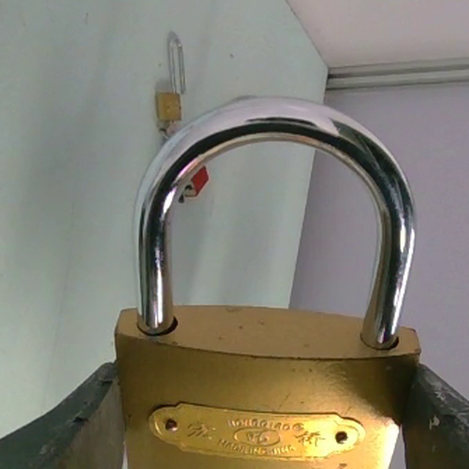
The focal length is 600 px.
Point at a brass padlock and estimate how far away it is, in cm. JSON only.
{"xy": [266, 388], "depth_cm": 13.1}
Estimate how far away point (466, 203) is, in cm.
86.6
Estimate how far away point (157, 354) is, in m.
0.128
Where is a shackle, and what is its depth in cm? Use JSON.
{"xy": [254, 121], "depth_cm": 10.4}
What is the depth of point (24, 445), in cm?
9.2
